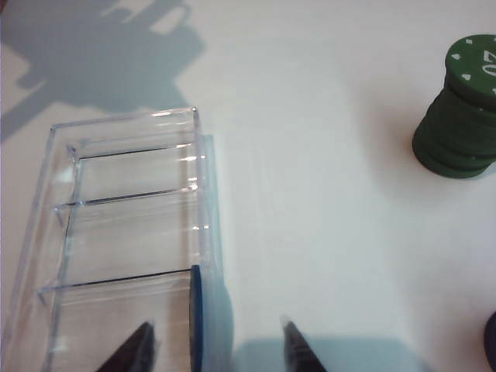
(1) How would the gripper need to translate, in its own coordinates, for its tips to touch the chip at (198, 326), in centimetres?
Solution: 1.1cm to the left, 3.0cm down, 2.1cm forward
